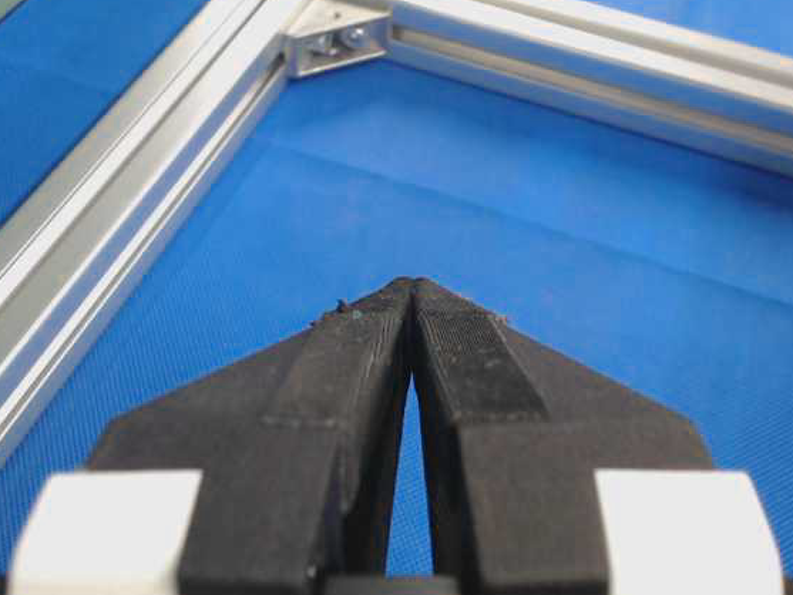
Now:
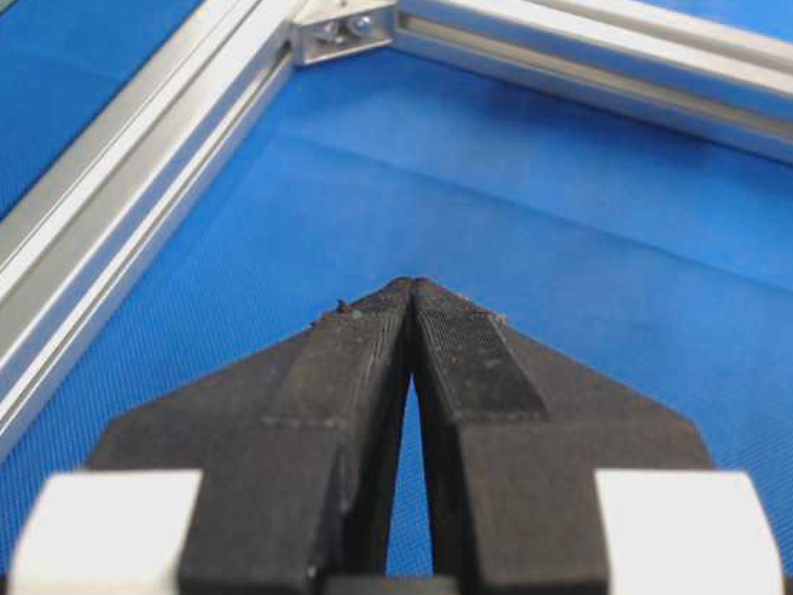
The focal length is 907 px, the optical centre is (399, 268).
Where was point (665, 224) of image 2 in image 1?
[660, 235]
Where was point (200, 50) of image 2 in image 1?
[193, 62]
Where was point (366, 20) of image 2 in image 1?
[360, 32]
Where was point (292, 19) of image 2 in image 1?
[286, 31]
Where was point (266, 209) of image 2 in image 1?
[260, 221]
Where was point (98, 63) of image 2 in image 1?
[92, 75]
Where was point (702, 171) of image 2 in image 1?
[697, 182]
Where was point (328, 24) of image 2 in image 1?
[321, 37]
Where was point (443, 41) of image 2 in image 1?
[437, 54]
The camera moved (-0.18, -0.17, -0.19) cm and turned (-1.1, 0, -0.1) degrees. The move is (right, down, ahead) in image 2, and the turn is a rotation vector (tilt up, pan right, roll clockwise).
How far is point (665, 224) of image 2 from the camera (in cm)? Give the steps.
Match in image 1: (660, 235)
Lens distortion: small
Without the rotation = (660, 235) rotated by (1.1, 0, 0.1) degrees = (660, 218)
Parallax in y = 218 - 224 = -6 px, too small to triangulate
Depth ≈ 29.9 cm
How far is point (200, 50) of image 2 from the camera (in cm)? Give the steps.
Match in image 1: (193, 62)
Lens distortion: small
Without the rotation = (193, 62) rotated by (1.1, 0, 0.1) degrees = (192, 43)
Parallax in x = 192 - 200 = -8 px, too small to triangulate
Depth ≈ 31.2 cm
